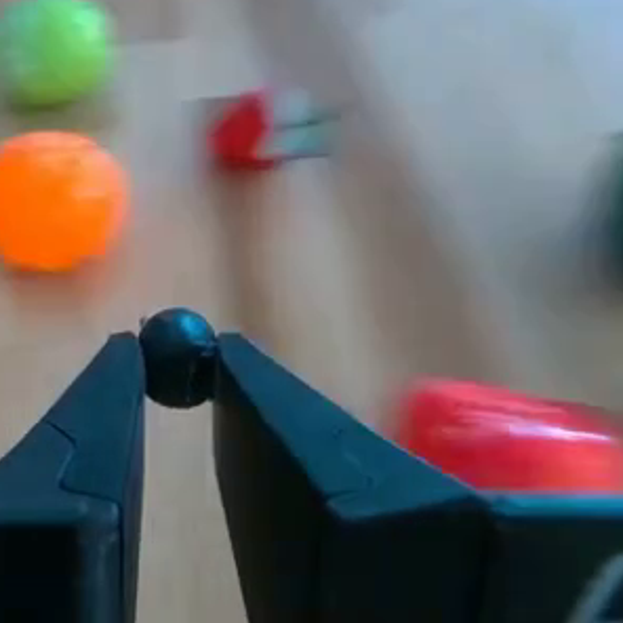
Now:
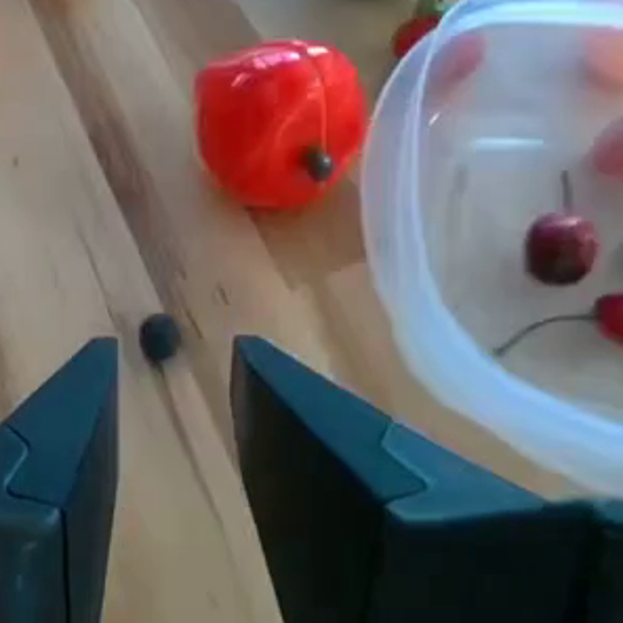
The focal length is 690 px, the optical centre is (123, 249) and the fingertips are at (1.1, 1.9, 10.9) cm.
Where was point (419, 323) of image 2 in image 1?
out of view
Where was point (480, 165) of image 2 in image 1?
out of view
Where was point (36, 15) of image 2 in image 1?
[220, 220]
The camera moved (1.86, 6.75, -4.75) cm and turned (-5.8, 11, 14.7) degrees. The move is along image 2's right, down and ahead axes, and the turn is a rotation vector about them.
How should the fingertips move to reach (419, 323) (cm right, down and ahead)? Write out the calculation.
In image 1: out of view, so can't triangulate
Estimated depth ≈ 21.3 cm
Right of the camera = (x - centre x) × depth / focal length = (419 - 123) × 21.3 / 690 = 9.1 cm
Down from the camera = (y - centre y) × depth / focal length = (323 - 249) × 21.3 / 690 = 2.3 cm
Offset = (right, down, depth) - fingertips = (9.1, 2.3, 21.3) - (1.1, 1.9, 10.9) = (8.0, 0.4, 10.4) cm
Between the fingers? no
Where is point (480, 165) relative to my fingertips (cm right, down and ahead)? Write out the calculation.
In image 1: out of view, so can't triangulate
Estimated depth ≈ 26.6 cm
Right of the camera ≈ 13.9 cm
Down from the camera ≈ -3.3 cm
Offset = (right, down, depth) - fingertips = (13.9, -3.3, 26.6) - (1.1, 1.9, 10.9) = (12.8, -5.2, 15.7) cm
Between the fingers? no
